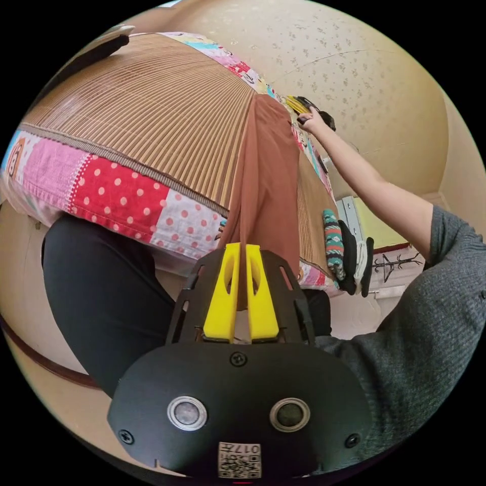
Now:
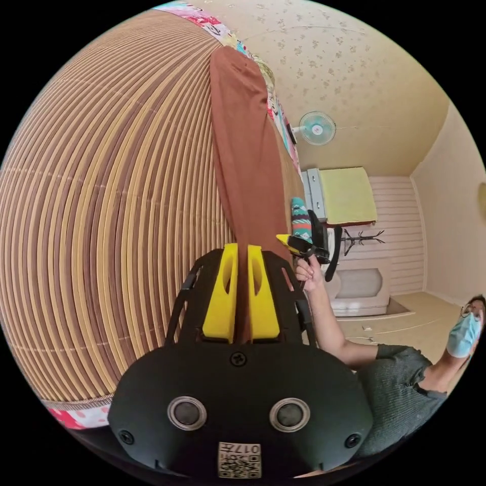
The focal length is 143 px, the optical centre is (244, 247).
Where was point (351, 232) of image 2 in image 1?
[390, 257]
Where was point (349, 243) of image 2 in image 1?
[388, 268]
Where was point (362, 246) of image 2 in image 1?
[401, 270]
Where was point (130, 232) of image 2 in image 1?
[232, 163]
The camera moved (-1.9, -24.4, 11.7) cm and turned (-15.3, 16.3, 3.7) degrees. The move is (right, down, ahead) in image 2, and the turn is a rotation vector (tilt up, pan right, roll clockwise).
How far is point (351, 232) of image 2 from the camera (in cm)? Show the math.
Same point in image 1: (390, 257)
Lens distortion: too large to triangulate
Estimated depth ≈ 221.7 cm
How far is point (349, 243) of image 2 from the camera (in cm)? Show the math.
Same point in image 1: (388, 268)
Lens distortion: too large to triangulate
Estimated depth ≈ 224.6 cm
